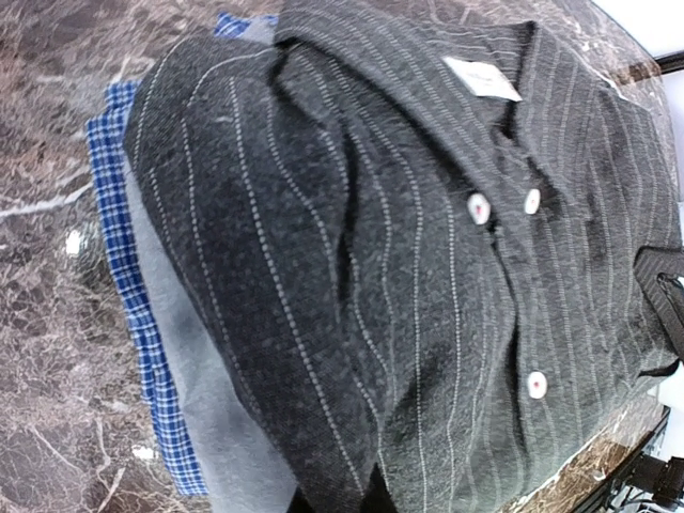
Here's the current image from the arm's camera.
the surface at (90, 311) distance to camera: 156 mm.
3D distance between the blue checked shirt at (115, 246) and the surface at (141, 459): 123 mm.
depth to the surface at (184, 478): 160 mm.
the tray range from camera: No tray visible.
